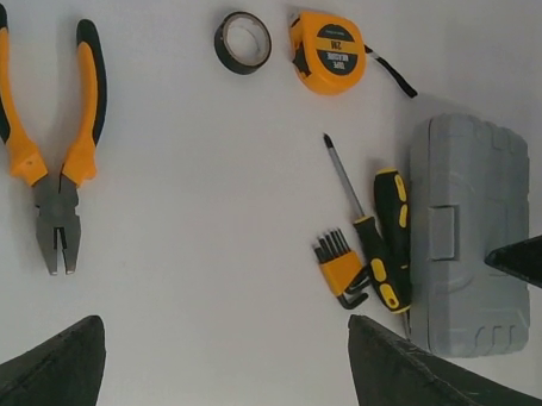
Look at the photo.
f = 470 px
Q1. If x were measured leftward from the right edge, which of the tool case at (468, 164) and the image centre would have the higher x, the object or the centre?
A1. the centre

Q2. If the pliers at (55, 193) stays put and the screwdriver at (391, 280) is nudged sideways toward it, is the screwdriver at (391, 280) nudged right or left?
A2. left

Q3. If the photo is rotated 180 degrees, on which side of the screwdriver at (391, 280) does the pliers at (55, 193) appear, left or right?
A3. right

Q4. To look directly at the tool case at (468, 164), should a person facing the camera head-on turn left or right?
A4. left

